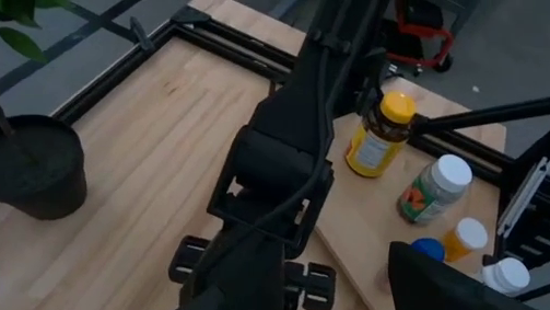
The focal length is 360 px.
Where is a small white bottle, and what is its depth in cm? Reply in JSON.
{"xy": [505, 275], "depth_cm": 44.0}
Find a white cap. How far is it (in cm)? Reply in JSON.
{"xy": [452, 174], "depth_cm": 46.1}
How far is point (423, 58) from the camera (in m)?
2.241
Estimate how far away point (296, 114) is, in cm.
25.9
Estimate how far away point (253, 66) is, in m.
0.707
